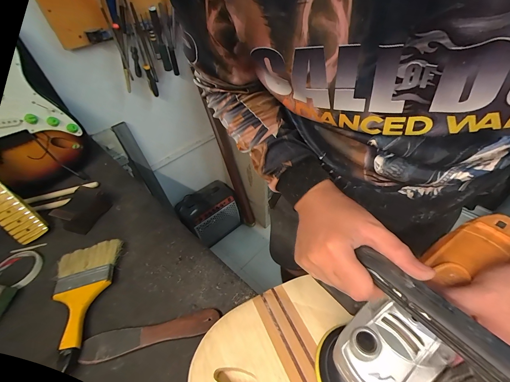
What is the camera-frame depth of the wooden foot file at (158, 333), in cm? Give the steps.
Opposite edges: (80, 353), (220, 318)
Physical size across the line of sight ≈ 23.7 cm
Apparent size = √((220 - 80)² + (353 - 318)²) = 144 px
Focal length ≈ 240 px
Depth = focal length · physical size / apparent size = 240 · 23.7 / 144 = 39.5 cm
